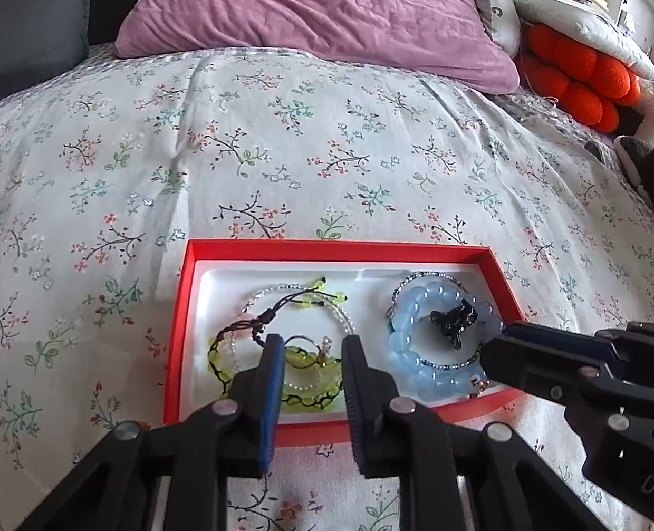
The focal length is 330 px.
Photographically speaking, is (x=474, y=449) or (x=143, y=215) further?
(x=143, y=215)

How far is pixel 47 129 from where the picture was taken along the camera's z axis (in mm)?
248

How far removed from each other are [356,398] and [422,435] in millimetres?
23

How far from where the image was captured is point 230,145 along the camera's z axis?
0.268 metres

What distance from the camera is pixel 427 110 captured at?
0.353 m

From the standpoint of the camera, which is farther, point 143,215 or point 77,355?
point 143,215

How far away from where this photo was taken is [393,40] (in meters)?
0.475

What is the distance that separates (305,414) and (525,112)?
67.3 cm

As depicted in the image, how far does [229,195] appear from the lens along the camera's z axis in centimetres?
24.4

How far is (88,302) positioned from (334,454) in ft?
0.572

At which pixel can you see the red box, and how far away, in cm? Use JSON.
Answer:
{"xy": [240, 248], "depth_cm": 16.0}

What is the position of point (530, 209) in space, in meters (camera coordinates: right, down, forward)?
(0.227, -0.062, 0.306)

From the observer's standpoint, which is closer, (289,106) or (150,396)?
(150,396)

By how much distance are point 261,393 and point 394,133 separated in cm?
31.3

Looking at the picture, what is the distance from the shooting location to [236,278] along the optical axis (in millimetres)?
161

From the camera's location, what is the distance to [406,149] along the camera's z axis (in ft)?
1.047

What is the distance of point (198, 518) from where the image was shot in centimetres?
4.2

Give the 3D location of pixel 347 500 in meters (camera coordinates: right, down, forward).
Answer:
(0.012, 0.118, 0.132)
